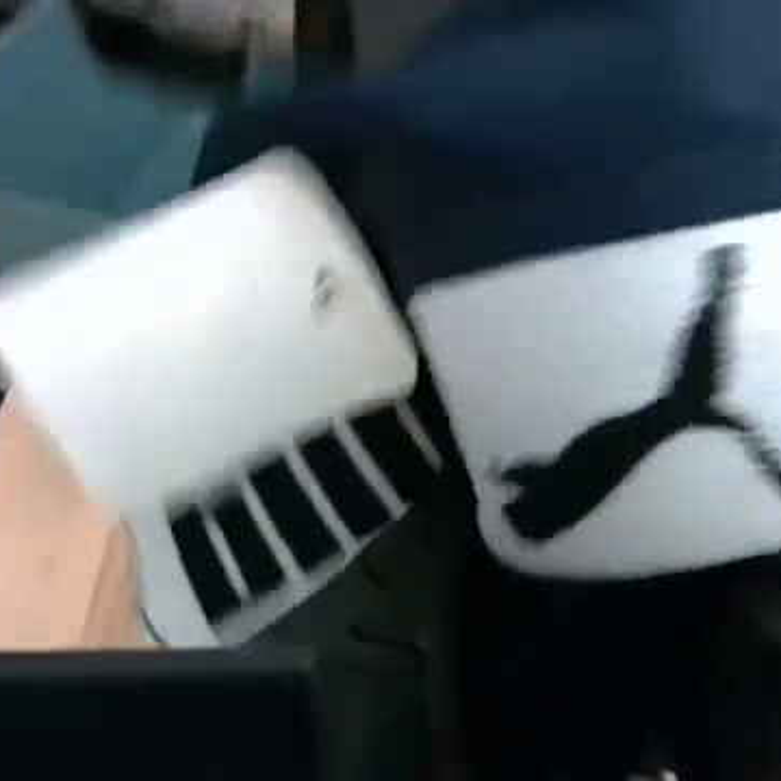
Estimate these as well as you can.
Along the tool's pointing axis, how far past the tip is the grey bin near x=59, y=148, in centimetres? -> 24.6cm
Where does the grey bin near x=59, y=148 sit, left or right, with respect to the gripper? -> Left
